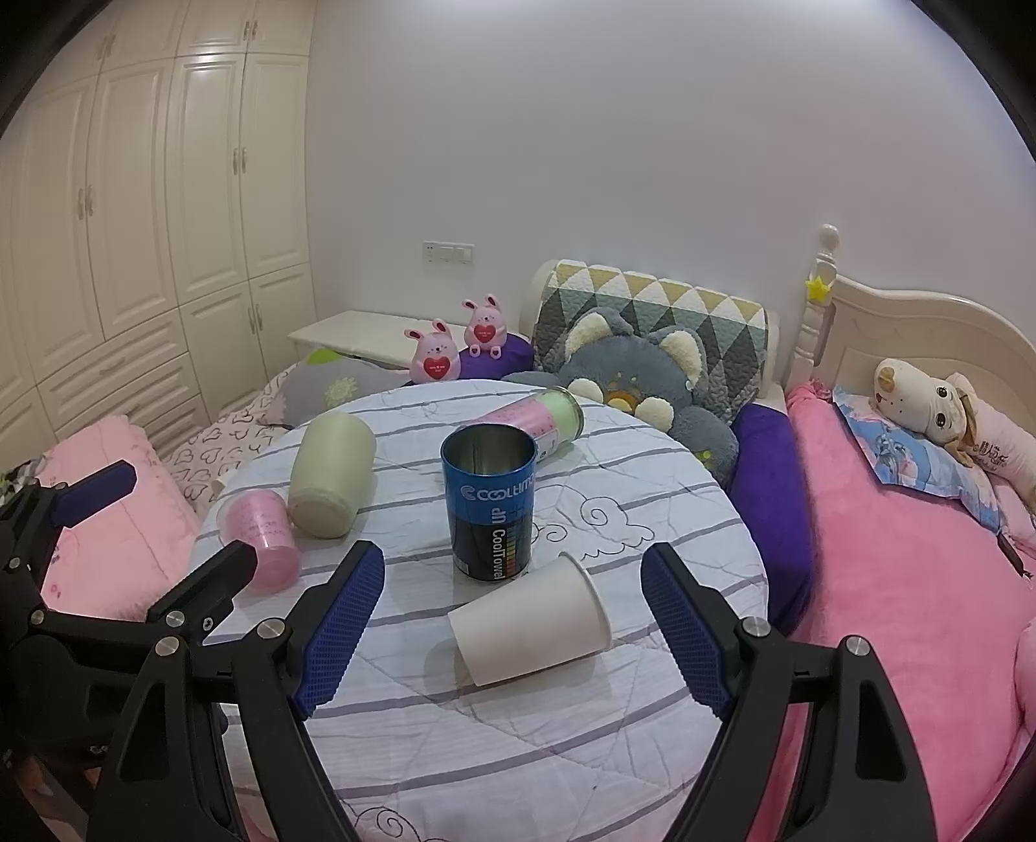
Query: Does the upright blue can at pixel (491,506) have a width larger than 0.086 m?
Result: No
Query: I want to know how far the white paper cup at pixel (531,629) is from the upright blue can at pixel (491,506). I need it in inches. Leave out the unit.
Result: 3.3
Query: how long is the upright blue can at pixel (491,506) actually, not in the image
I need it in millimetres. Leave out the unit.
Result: 120
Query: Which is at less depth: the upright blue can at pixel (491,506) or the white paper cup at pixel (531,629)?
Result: white paper cup
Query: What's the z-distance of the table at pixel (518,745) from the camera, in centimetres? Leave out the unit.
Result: 18.7
